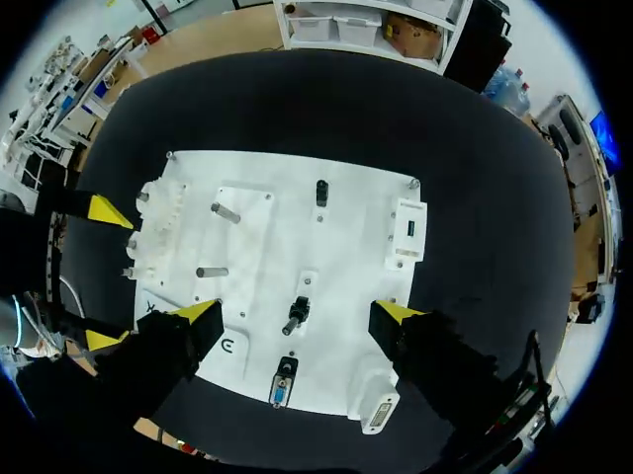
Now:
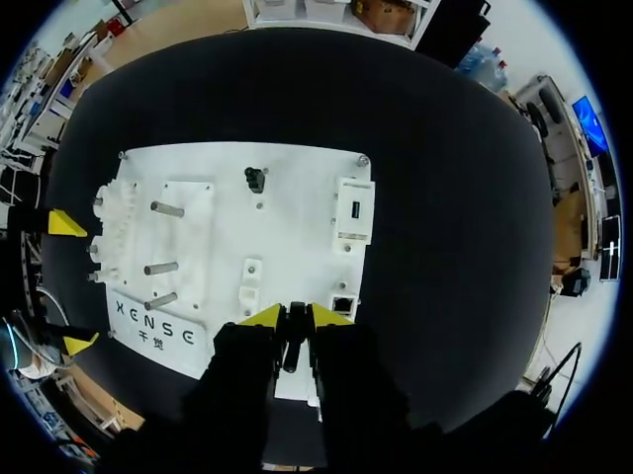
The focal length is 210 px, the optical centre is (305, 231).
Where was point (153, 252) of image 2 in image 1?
[199, 255]
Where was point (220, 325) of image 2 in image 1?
[266, 335]
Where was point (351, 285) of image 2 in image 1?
[401, 301]
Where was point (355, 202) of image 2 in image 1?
[410, 221]
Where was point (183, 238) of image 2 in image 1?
[236, 244]
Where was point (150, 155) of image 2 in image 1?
[203, 159]
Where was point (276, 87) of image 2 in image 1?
[332, 107]
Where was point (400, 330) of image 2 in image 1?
hidden
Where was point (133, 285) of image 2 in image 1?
[170, 287]
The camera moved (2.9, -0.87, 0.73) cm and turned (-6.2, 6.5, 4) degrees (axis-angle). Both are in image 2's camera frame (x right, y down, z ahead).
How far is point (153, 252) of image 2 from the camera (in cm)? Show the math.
Match in image 1: (199, 255)
Lens distortion: too large to triangulate
Depth: about 17.1 cm
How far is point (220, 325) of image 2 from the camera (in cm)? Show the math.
Match in image 1: (266, 335)
Lens distortion: too large to triangulate
Depth: about 16.8 cm
